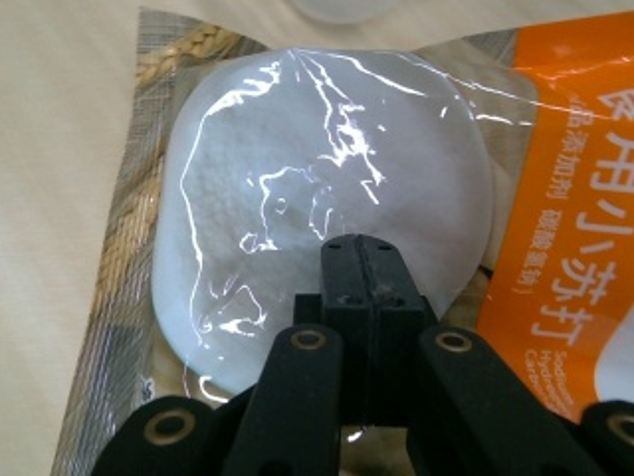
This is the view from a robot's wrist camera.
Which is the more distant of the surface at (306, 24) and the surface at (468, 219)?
surface at (306, 24)
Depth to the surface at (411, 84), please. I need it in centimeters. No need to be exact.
13
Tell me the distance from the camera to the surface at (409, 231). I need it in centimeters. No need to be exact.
12
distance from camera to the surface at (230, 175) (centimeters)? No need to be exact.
12
